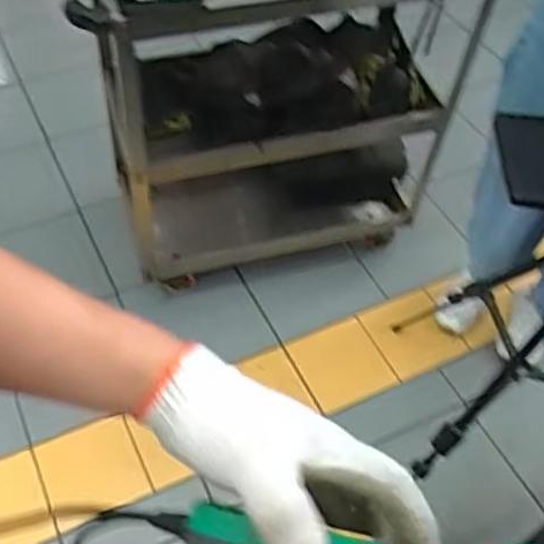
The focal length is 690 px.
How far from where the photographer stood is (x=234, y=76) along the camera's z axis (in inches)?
57.57

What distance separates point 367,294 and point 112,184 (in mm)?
741

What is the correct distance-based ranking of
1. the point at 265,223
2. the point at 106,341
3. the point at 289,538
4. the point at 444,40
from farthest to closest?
the point at 265,223
the point at 444,40
the point at 106,341
the point at 289,538

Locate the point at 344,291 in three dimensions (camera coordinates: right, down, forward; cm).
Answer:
(18.7, 4.9, 181.6)

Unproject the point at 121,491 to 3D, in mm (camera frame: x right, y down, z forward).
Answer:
(-324, 471, 1460)

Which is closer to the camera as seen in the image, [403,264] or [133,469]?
[133,469]

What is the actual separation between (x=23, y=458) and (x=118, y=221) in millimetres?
733

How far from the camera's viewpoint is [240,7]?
1098 millimetres

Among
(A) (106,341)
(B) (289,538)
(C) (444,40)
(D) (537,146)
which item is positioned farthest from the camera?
(C) (444,40)

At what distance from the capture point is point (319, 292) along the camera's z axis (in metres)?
1.806

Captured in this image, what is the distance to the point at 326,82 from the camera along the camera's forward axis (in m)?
1.472

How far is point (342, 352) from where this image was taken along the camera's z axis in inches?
67.14

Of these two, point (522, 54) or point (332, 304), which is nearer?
point (522, 54)

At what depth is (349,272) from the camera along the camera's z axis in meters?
1.789

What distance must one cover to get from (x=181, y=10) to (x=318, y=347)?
91.1 centimetres

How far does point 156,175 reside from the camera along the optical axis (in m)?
1.304

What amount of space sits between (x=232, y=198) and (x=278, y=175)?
14.9 centimetres

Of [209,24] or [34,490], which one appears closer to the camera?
[209,24]

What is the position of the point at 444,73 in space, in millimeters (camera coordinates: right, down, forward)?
(428, -497, 1746)

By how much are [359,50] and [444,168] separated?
56.7 cm

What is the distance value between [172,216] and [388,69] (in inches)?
27.16

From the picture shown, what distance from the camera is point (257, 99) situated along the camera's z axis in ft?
4.687

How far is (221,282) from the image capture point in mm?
1745
